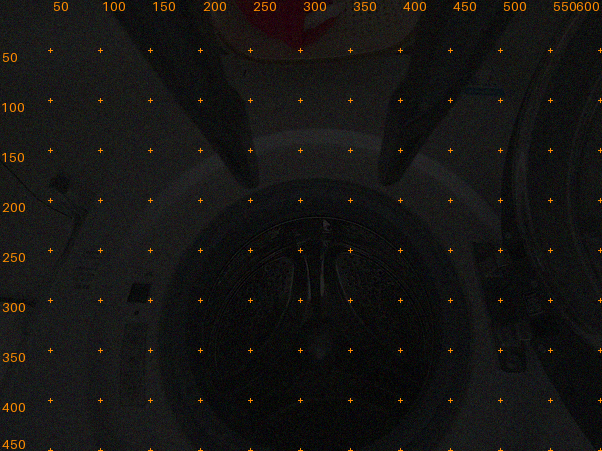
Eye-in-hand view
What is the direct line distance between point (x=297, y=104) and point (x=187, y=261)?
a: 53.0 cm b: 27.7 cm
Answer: b
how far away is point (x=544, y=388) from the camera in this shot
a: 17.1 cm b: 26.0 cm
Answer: b
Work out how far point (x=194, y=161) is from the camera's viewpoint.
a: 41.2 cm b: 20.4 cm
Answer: a
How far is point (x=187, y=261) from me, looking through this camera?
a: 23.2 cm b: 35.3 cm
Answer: b
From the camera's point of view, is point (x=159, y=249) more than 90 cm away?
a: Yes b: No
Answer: b
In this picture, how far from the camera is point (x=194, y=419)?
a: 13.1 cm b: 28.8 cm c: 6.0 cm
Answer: b
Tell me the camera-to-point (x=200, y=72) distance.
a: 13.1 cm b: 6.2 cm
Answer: b
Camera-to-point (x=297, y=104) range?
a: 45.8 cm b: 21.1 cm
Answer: a
